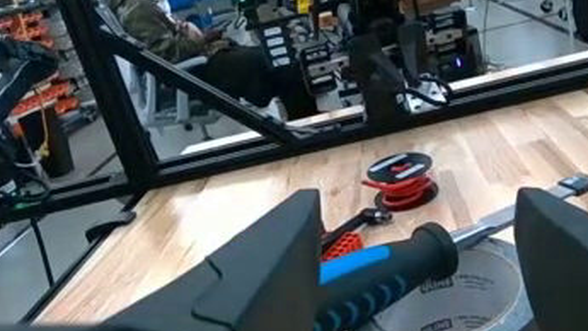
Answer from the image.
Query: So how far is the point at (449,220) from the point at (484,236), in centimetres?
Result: Roughly 18.6 cm in a straight line.
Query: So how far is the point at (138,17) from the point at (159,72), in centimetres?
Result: Roughly 205.3 cm in a straight line.
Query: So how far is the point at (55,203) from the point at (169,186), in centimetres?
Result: Roughly 18.0 cm in a straight line.
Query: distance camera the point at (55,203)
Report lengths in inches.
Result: Around 34.4 in.
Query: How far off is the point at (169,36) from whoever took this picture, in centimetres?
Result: 264.6 cm or so.
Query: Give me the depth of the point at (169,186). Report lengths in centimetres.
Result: 83.0 cm from the camera.
